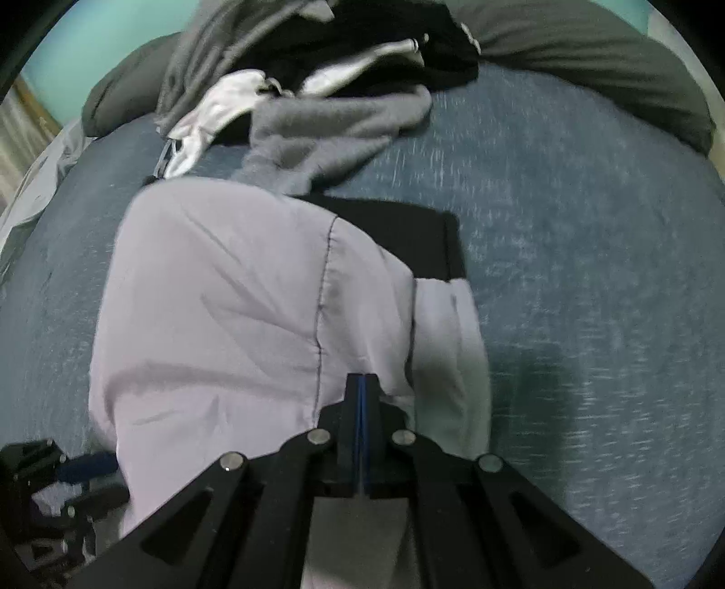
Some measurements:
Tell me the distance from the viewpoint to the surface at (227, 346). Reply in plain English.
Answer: Measured from the camera, the surface at (227, 346) is 115 mm away.
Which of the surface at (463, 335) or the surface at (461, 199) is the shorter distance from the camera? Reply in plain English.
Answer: Looking at the surface at (463, 335) and the surface at (461, 199), what sits nearer the lens is the surface at (463, 335).
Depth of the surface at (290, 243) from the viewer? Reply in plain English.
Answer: From the viewpoint of this photo, the surface at (290, 243) is 124 mm away.
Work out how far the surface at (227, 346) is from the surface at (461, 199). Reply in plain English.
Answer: Measured in 3D, the distance from the surface at (227, 346) to the surface at (461, 199) is 174 mm.
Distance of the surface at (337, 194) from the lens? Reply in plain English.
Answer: The distance from the camera to the surface at (337, 194) comes out to 196 mm.
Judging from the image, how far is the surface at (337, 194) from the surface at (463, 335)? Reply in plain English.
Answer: From the surface at (337, 194) to the surface at (463, 335) it is 139 mm.
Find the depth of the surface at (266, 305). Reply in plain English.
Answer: The distance from the camera to the surface at (266, 305) comes out to 120 mm.
